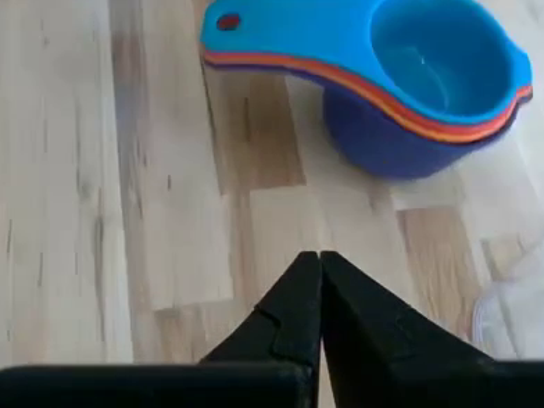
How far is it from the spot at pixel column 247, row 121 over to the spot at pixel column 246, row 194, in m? 0.040 metres.
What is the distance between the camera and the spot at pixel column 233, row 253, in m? 0.207 metres.
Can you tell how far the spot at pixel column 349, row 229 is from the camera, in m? 0.223 metres.
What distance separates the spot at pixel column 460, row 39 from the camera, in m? 0.204 metres.
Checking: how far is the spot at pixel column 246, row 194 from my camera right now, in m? 0.218 metres.
